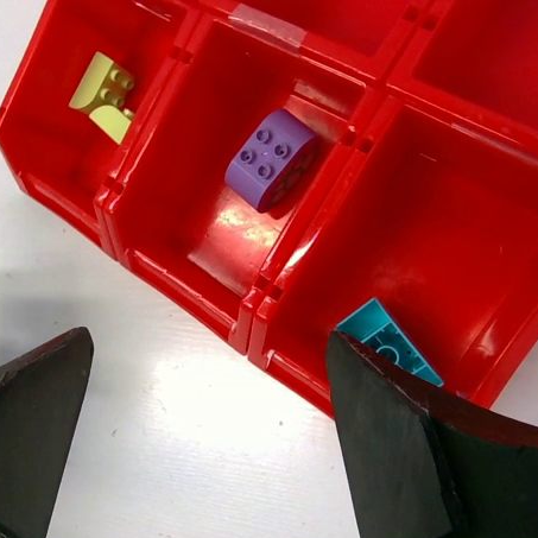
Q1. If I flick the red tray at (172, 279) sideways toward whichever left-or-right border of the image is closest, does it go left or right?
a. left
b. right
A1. a. left

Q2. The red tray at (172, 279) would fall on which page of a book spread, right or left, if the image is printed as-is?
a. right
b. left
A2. b. left

